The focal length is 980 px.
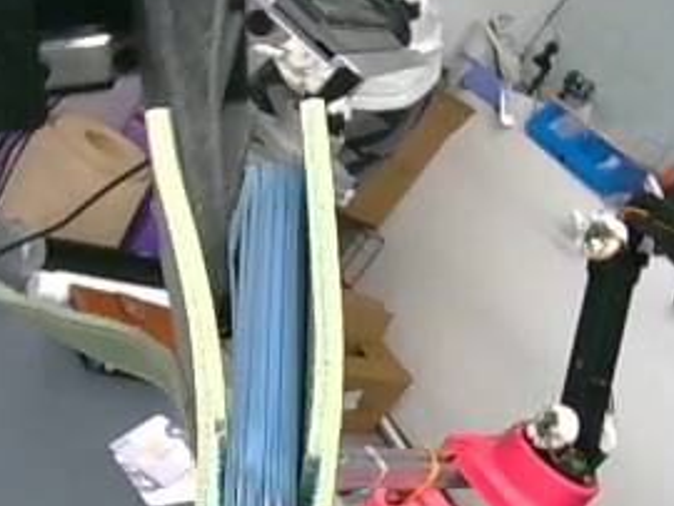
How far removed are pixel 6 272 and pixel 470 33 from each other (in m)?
2.459

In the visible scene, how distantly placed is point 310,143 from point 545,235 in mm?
2794

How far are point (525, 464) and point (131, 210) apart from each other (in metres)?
0.467

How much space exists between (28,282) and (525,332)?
218.4 centimetres

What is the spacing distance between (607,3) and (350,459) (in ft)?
8.347

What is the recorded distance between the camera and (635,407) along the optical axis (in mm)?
2544

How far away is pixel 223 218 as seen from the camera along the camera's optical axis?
164 mm

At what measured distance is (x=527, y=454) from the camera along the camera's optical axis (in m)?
0.974

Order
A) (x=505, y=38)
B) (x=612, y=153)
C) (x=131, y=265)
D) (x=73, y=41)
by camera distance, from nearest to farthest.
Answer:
(x=73, y=41), (x=131, y=265), (x=612, y=153), (x=505, y=38)

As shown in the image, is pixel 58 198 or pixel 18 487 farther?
pixel 58 198

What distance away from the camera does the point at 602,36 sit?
3.095m

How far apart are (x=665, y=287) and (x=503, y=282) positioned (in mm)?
512

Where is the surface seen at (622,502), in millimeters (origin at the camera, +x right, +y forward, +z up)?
(754, 2513, -657)

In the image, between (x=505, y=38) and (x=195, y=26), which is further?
(x=505, y=38)

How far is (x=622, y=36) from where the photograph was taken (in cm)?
305.4

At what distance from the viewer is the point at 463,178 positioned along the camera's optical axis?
10.031ft

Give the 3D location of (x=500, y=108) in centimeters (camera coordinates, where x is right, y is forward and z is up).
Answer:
(49.1, 301.2, 42.8)

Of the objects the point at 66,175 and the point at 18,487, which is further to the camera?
the point at 66,175

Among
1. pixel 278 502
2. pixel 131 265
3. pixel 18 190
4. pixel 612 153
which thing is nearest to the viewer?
pixel 278 502

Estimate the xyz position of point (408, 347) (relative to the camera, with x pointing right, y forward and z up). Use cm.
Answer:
(22.4, 307.1, -30.2)

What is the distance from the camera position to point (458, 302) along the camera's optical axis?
9.825 ft

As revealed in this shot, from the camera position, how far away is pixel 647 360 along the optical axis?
2550 millimetres

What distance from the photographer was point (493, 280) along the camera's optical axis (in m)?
2.938
